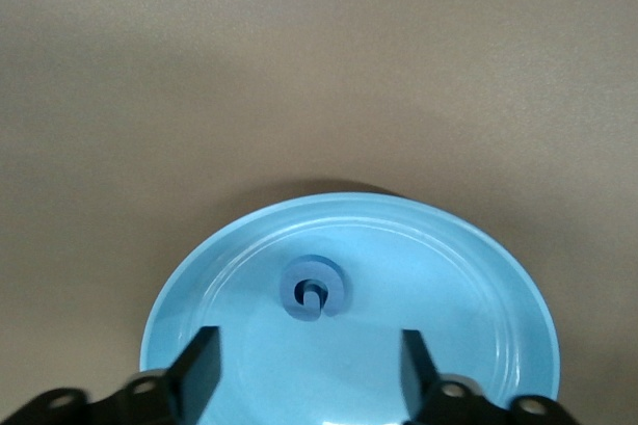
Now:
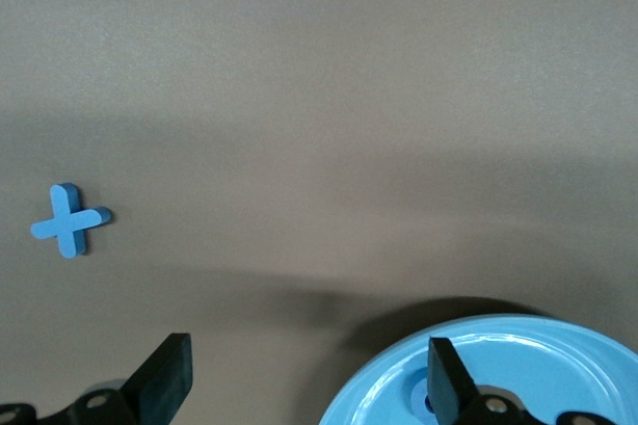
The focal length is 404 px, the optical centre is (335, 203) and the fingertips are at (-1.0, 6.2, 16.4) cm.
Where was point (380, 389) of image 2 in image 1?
[247, 259]
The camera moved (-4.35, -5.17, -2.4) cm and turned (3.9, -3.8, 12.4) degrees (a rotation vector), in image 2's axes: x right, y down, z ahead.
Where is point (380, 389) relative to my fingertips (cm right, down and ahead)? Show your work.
Same point in image 1: (247, 259)
Lens distortion: small
Without the rotation = (247, 259) rotated by (-3.9, 3.8, -12.4) degrees = (291, 301)
Parallax in x = 291 - 380 = -89 px
Pixels from centre = 291 - 335 = -44 px
Depth = (focal length * move right - pixels from centre * move ahead) / parallax = (404 * (-4.35) - (-44) * (-2.4)) / (-89) = (-1757.4 - 105.6) / (-89) = -1863 / (-89) = 20.9 cm
Right of the camera = (x - centre x) * depth / focal length = (380 - 335) * 20.9 / 404 = 2.3 cm
Down from the camera = (y - centre y) * depth / focal length = (389 - 203) * 20.9 / 404 = 9.6 cm
From the fingertips = (right, down, depth) - fingertips = (2.3, 9.6, 20.9) - (-1.0, 6.2, 16.4) = (3.3, 3.4, 4.5) cm
Between the fingers? no
